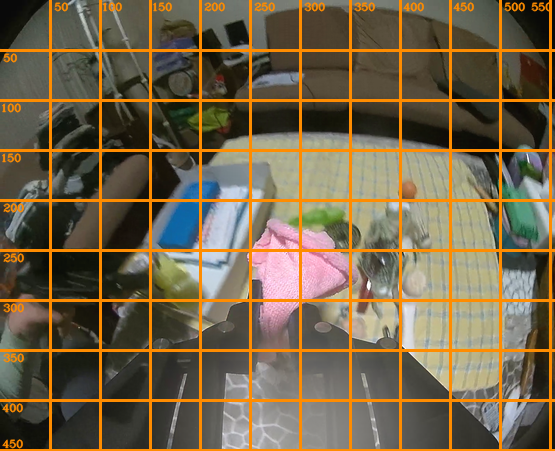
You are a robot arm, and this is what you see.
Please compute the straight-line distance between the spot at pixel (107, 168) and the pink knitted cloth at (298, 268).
About 101.8 centimeters.

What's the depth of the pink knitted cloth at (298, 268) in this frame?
About 11.5 centimeters.

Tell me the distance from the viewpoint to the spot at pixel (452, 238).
About 29.2 centimeters.

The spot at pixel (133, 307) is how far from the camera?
About 35.6 centimeters.

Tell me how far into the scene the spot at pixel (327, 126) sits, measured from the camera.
About 94.8 centimeters.

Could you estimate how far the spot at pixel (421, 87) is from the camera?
About 72.8 centimeters.

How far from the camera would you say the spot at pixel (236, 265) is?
About 29.0 centimeters.

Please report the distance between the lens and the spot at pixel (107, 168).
About 72.4 centimeters.

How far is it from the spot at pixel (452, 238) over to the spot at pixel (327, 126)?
About 84.5 centimeters.

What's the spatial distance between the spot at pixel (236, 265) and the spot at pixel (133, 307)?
About 27.2 centimeters.

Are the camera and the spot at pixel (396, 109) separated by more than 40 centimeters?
Yep.

